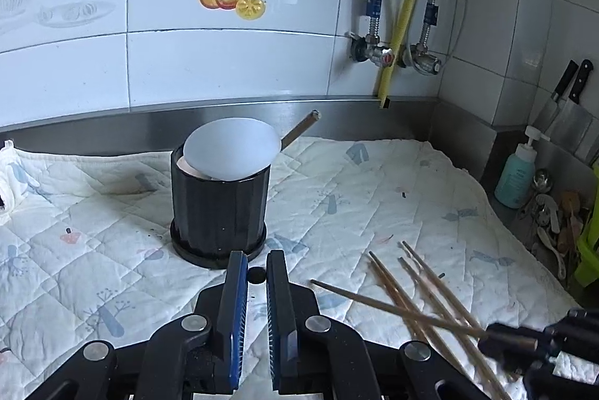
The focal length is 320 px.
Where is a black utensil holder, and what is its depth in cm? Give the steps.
Pixel: (218, 212)
Edges: (172, 206), (265, 211)
Size in the image = sqrt((265 - 172)^2 + (211 - 206)^2) = 93 px
Actual size: about 9.9 cm
Depth = focal length * actual size / size in the image = 320 * 9.9 / 93 = 34.1 cm
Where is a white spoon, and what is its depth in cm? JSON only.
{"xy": [230, 152], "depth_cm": 23.3}
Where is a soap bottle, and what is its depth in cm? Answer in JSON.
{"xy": [517, 173], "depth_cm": 48.0}
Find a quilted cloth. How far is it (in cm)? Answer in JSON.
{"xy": [60, 257], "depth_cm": 32.0}
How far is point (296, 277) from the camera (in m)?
0.343
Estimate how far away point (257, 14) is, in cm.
44.1
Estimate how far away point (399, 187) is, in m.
0.517
